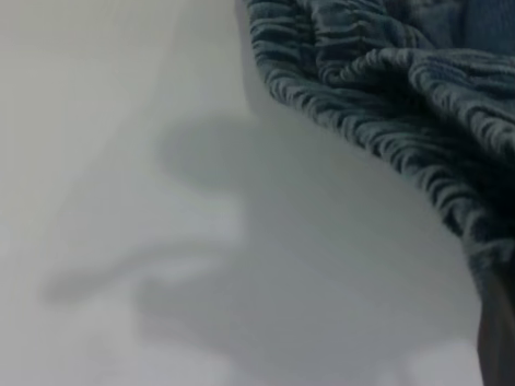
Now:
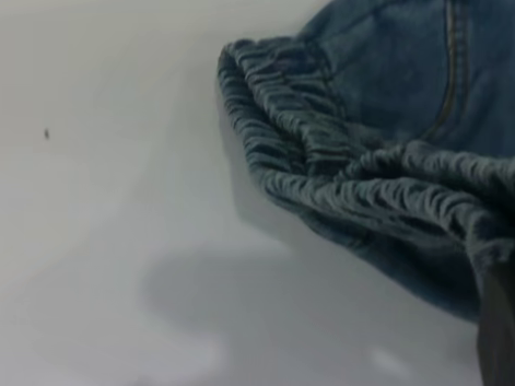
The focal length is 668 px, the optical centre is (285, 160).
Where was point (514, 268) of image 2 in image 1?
on the gripper
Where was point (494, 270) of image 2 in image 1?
on the gripper
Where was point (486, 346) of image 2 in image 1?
on the gripper
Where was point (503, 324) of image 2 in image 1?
on the gripper
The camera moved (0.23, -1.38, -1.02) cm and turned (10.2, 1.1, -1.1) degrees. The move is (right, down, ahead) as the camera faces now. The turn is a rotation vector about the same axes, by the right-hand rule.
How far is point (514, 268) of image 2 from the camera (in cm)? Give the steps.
Match in image 1: it moves with the camera, so can't triangulate
Depth ~ 12.0 cm
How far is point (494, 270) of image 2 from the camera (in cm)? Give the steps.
Match in image 1: it moves with the camera, so can't triangulate
Depth ~ 12.0 cm
